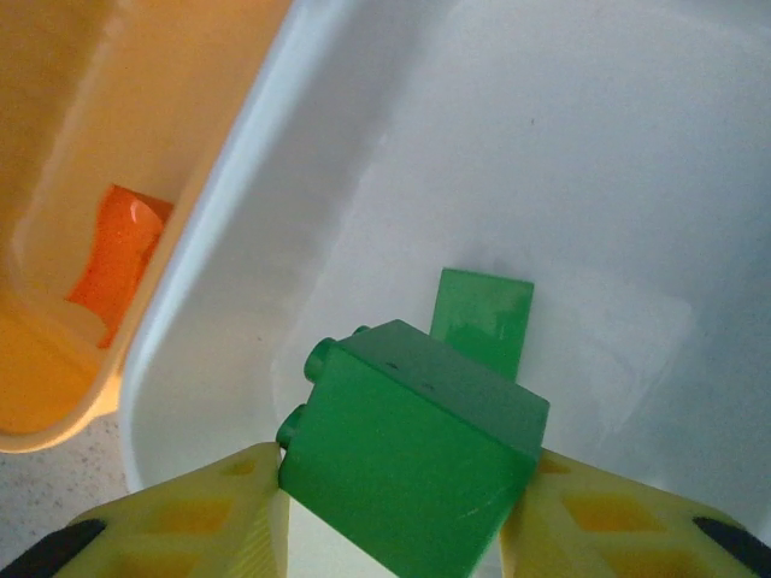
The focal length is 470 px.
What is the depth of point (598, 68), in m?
0.168
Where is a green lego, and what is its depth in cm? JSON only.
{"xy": [413, 442], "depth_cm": 7.7}
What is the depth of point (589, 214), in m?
0.166
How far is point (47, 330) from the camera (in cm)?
23.1
